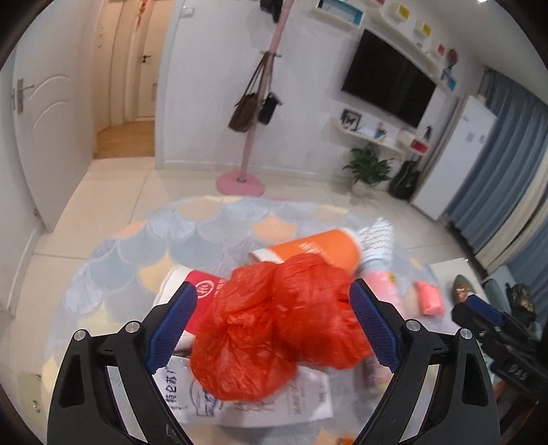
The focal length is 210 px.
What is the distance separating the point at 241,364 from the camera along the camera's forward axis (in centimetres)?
11.3

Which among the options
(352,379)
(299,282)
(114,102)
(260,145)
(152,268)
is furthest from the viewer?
(114,102)

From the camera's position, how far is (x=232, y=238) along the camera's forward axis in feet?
0.828

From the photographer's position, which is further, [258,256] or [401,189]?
[401,189]

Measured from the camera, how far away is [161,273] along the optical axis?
195mm

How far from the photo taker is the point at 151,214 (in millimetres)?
245

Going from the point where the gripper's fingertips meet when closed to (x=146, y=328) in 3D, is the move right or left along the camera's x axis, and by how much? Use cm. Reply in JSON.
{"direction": "left", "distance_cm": 5.0}

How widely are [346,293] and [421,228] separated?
247.8cm

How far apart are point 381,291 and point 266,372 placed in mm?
144

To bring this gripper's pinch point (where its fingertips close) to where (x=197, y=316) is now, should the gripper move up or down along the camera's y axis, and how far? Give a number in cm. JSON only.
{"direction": "down", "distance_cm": 3.5}

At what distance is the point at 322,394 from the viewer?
0.383 ft

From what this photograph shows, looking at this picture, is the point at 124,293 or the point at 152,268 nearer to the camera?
the point at 124,293

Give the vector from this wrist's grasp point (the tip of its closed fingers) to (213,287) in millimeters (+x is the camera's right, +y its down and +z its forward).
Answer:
(-52, 17, 40)

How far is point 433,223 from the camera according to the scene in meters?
2.207

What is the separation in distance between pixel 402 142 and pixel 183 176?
7.074ft

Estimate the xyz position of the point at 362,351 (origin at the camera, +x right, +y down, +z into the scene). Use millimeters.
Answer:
(61, 87, 118)

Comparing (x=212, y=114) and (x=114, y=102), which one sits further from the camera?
(x=114, y=102)

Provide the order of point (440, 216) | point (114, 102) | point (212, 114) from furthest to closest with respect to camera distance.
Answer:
point (440, 216)
point (114, 102)
point (212, 114)

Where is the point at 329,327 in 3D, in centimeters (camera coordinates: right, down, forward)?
(3.6, 6.6, 12.3)

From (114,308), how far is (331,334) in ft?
0.643

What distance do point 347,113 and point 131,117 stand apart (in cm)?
277.1

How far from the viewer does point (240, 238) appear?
0.838 feet

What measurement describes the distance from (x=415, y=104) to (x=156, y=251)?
2.353 meters

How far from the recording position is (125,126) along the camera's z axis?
2.023m

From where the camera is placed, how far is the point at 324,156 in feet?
6.015

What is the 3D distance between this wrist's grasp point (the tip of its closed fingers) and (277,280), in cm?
0.5

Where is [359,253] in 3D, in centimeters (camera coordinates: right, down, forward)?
(10.0, 3.2, 23.2)
